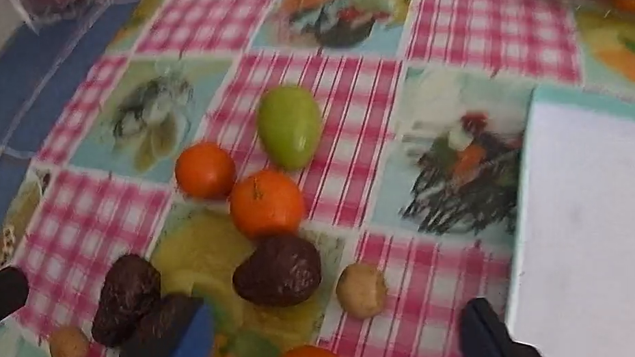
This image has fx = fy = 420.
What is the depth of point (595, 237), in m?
0.19
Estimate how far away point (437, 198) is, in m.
0.22
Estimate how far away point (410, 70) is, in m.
0.27
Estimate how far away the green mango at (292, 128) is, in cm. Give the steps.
True size ≈ 3.7 cm
Opposite edges: (256, 128), (322, 128)
Size in the image = 322 − 256 = 66 px
Depth = focal length × true size ÷ size in the image = 420 × 3.7 ÷ 66 = 23.5 cm
